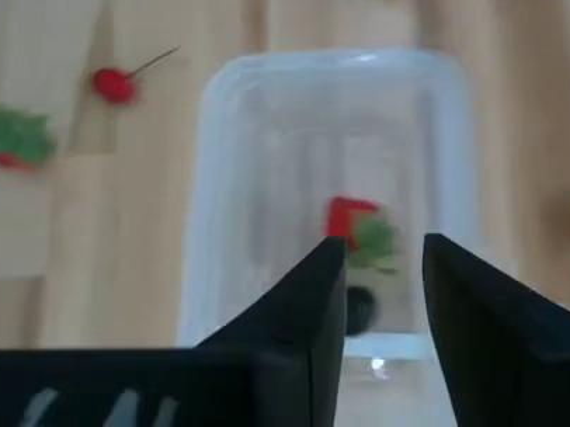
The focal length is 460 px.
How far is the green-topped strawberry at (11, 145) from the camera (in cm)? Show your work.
True span ≈ 3.5 cm
Edges: (6, 167), (20, 110)
Span in the image = √((20 − 6)² + (167 − 110)²) = 59 px
Depth = focal length × true span / span in the image = 460 × 3.5 / 59 = 27.3 cm
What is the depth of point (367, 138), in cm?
25.7
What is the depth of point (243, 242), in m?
0.254
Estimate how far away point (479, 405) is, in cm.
7.3
